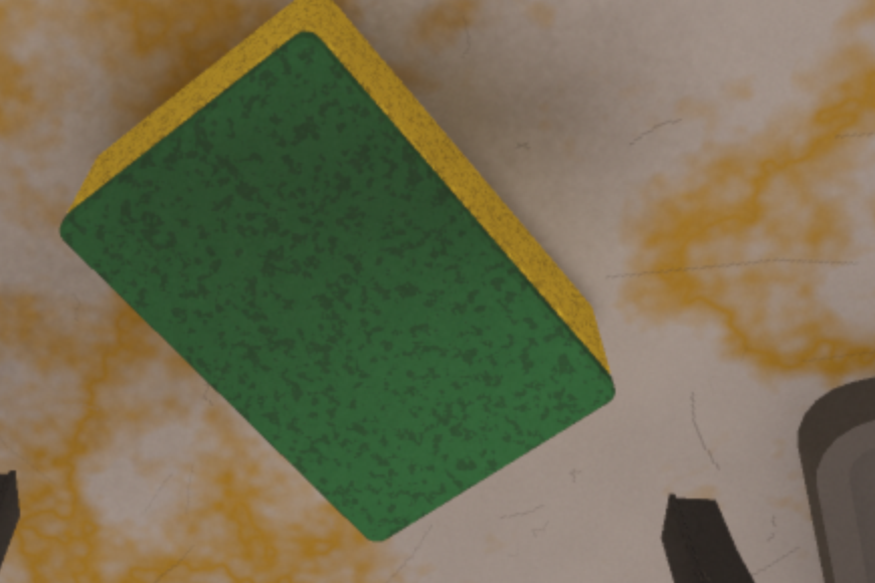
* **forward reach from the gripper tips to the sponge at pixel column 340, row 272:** 10.2 centimeters
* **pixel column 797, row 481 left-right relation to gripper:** right
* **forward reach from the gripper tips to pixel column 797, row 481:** 13.5 centimeters
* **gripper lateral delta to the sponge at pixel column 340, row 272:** left by 0.3 centimeters
